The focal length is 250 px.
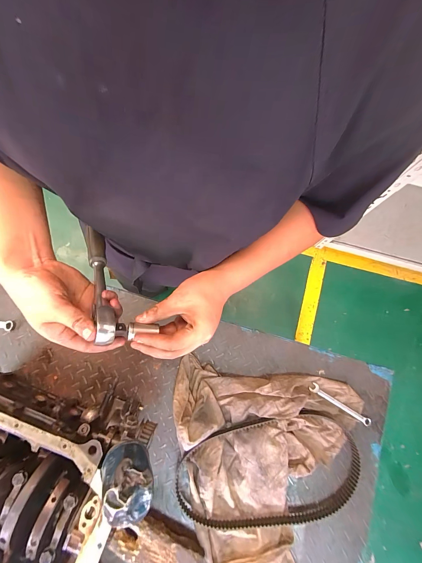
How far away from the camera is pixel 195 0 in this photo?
0.470 feet

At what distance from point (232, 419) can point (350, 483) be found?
0.337 metres

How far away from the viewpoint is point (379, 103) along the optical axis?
190 mm

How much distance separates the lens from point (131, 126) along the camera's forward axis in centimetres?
20.7

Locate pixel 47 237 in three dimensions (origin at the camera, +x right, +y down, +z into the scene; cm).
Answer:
(-22.4, -6.0, 34.4)

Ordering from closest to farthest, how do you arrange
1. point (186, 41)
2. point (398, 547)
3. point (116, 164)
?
1. point (186, 41)
2. point (116, 164)
3. point (398, 547)

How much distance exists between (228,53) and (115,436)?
1.817 feet

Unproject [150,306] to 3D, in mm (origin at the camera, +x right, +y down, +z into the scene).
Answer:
(-180, 74, 744)

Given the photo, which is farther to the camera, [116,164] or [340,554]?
[340,554]

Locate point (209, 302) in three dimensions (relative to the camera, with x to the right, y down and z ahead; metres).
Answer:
(-0.002, 0.027, 0.327)

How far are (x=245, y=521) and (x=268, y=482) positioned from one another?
12.1 cm

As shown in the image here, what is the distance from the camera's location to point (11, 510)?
1.285ft

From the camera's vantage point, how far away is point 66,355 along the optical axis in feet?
2.369

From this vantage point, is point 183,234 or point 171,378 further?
point 171,378

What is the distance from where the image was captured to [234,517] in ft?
2.072

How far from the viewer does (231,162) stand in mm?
212

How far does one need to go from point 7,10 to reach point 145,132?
9.6 cm

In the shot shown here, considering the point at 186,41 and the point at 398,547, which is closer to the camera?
the point at 186,41

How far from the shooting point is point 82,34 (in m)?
0.157

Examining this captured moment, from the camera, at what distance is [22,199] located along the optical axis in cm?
32.7

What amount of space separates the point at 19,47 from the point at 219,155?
0.480 ft

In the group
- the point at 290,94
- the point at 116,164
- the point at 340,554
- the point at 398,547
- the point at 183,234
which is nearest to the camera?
the point at 290,94

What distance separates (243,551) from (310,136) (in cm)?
87.0
